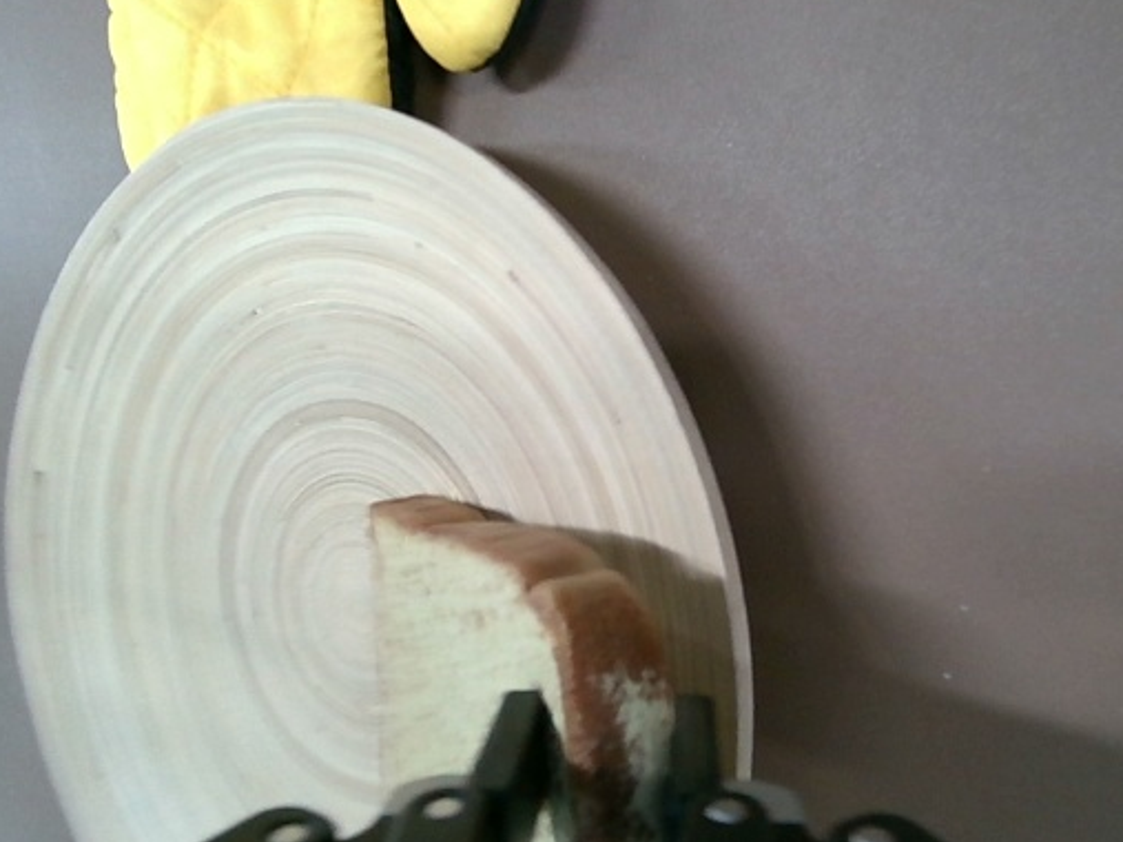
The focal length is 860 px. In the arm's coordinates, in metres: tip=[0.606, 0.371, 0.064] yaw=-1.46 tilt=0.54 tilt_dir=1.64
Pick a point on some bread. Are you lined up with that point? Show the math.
Bread: pixel (508, 652)
Spot straight below the gripper: (751, 646)
Offset right in the picture ~ -0.017 m
Offset up in the picture ~ 0.018 m
Picture right, in the arm's axes = (cos(yaw), sin(yaw)) = (cos(-1.46), sin(-1.46)) = (0.111, -0.994)
Picture up, in the arm's axes = (-sin(yaw), cos(yaw)) = (0.994, 0.111)
Move = offset right * picture right + offset up * picture up = -0.017 * (0.111, -0.994) + 0.018 * (0.994, 0.111) = (0.016, 0.019) m
Goal = tip + move = (0.606, 0.371) + (0.016, 0.019) = (0.622, 0.390) m
Length of the move = sqrt(0.016**2 + 0.019**2) = 0.025 m
Lined up (within 0.02 m)? 0.025 >= 0.02, so no
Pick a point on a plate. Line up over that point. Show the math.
Plate: pixel (242, 430)
Spot straight below the gripper: (751, 646)
Offset right in the picture ~ -0.166 m
Offset up in the picture ~ 0.052 m
Picture right, in the arm's axes = (cos(yaw), sin(yaw)) = (cos(-1.46), sin(-1.46)) = (0.111, -0.994)
Picture up, in the arm's axes = (-sin(yaw), cos(yaw)) = (0.994, 0.111)
Move = offset right * picture right + offset up * picture up = -0.166 * (0.111, -0.994) + 0.052 * (0.994, 0.111) = (0.033, 0.171) m
Goal = tip + move = (0.606, 0.371) + (0.033, 0.171) = (0.639, 0.542) m
Length of the move = sqrt(0.033**2 + 0.171**2) = 0.174 m
Lined up already (within 0.02 m)? 0.174 >= 0.02, so no
